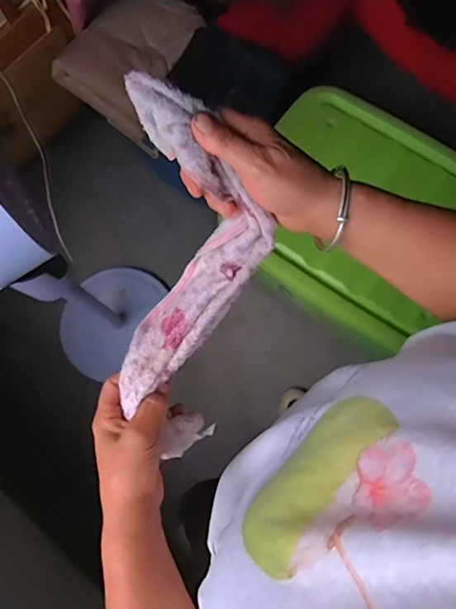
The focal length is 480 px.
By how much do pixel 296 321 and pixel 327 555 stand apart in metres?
1.071

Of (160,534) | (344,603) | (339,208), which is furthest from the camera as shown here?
(160,534)

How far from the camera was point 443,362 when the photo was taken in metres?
0.280

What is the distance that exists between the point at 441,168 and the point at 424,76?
31.4 centimetres

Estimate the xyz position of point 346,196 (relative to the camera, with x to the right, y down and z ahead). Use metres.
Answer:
(0.086, -0.079, 0.348)

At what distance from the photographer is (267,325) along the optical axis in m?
1.294

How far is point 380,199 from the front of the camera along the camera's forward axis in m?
0.350

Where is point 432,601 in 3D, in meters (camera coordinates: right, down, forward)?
(0.080, 0.116, 0.186)

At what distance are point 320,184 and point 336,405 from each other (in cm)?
15.5

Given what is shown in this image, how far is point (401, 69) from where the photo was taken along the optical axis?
1.182m

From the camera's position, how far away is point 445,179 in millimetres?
1075

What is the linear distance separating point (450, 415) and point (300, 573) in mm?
108

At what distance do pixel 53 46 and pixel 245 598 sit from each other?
3.924ft

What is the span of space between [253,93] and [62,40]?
45.6 centimetres

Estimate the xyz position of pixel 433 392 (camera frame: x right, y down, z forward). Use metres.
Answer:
(0.111, 0.047, 0.257)

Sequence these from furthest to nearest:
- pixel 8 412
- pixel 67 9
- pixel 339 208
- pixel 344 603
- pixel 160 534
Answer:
pixel 8 412 > pixel 67 9 > pixel 160 534 > pixel 339 208 > pixel 344 603

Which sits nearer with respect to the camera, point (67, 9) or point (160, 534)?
point (160, 534)

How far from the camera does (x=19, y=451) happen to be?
1.254 m

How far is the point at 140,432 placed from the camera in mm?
400

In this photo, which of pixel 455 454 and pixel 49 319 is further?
pixel 49 319

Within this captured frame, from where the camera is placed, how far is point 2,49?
1.035 metres

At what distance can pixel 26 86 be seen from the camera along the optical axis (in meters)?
1.132

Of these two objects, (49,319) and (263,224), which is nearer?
(263,224)
